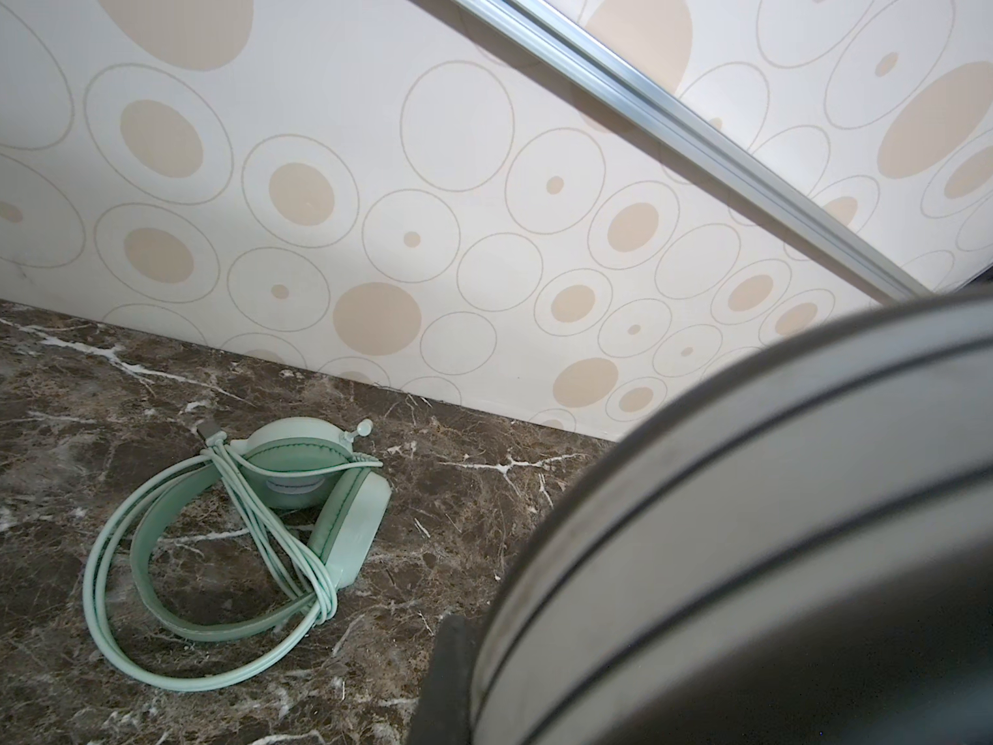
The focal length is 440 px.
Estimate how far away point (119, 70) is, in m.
0.33
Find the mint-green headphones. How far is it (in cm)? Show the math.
Location: (293, 468)
Endpoints: (166, 469), (321, 621)
Size in the image = sqrt((321 - 166)^2 + (621 - 469)^2) = 217 px
Real size ≈ 17.8 cm
Distance = focal length * real size / size in the image = 440 * 17.8 / 217 = 36.1 cm
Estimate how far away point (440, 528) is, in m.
0.52
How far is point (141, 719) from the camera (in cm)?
30.7
